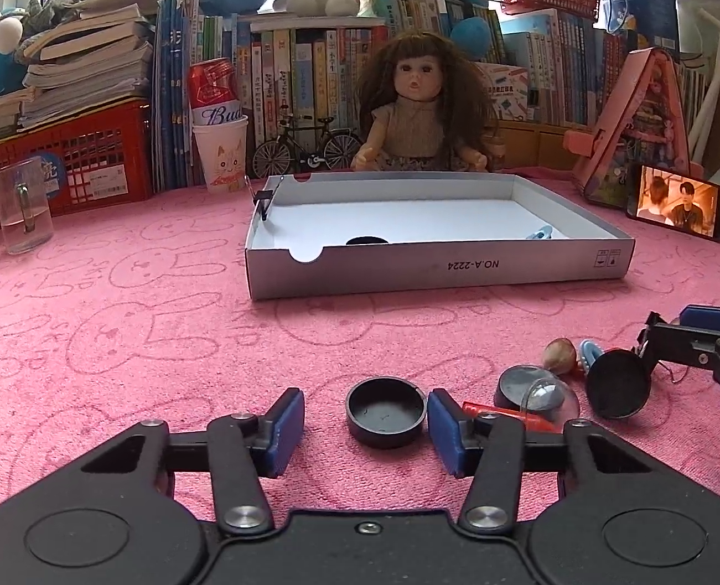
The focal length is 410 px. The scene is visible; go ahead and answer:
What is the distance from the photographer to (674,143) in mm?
440

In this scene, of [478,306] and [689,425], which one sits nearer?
[689,425]

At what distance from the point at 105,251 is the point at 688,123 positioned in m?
1.06

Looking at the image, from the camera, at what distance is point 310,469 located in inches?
5.94

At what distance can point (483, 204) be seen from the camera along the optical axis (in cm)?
47.0

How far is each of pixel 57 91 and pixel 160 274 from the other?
16.15 inches

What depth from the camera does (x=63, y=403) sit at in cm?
17.1

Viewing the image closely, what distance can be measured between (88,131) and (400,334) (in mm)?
545

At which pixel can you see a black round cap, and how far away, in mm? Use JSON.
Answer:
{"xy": [384, 410], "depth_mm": 165}

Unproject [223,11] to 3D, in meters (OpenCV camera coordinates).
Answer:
(-0.219, -0.445, 0.518)

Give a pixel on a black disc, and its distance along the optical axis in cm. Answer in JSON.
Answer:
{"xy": [618, 383], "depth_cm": 16.8}

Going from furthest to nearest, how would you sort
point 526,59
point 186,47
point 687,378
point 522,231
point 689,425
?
1. point 526,59
2. point 186,47
3. point 522,231
4. point 687,378
5. point 689,425

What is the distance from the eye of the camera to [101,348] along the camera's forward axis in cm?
21.5

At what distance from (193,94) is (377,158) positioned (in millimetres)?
267

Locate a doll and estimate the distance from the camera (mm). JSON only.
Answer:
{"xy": [419, 109], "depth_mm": 524}

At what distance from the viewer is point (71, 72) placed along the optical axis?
420 mm

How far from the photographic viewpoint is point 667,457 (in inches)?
5.56

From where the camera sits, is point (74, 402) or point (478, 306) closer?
point (74, 402)

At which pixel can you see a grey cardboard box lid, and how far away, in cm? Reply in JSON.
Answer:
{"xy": [438, 267], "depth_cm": 27.0}

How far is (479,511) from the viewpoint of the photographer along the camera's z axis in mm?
61

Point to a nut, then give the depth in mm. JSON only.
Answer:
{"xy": [560, 353], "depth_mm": 191}

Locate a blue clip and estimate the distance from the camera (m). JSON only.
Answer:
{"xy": [588, 355], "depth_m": 0.186}

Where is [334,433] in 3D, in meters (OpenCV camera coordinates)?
(-0.011, 0.059, 0.168)
